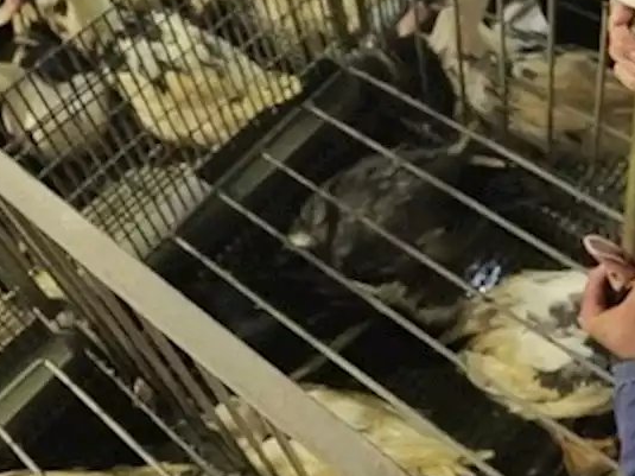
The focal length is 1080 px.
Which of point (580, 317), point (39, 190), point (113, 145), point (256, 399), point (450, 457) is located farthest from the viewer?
point (113, 145)

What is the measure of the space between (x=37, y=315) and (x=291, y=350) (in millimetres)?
359

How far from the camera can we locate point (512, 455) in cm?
150

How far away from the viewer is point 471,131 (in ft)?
5.57

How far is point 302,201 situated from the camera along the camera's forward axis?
174cm

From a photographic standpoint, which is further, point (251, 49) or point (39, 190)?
point (251, 49)

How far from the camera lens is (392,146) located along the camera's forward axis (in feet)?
5.84

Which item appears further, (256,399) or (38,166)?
(38,166)

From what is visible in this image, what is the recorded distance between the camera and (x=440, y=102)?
5.94ft

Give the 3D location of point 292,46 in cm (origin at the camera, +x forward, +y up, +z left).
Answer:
(175, 31, 4)

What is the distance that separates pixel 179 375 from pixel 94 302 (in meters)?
0.16

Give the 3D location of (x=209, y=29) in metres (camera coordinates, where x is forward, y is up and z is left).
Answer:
(1.68, 0.33, 0.17)

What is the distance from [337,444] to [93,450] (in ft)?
3.34

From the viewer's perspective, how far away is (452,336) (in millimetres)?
1541

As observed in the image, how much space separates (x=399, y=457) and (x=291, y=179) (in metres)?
0.55

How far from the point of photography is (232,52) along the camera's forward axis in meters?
1.70

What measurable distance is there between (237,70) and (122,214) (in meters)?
0.29

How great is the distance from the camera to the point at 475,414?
5.09 feet

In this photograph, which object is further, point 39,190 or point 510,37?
point 510,37

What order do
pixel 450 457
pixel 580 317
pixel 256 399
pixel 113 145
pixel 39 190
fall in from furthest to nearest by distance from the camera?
pixel 113 145
pixel 450 457
pixel 580 317
pixel 39 190
pixel 256 399

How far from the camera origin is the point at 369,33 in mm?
1812

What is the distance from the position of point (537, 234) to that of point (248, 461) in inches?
24.6

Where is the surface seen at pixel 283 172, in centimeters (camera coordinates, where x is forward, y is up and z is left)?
(174, 11, 6)
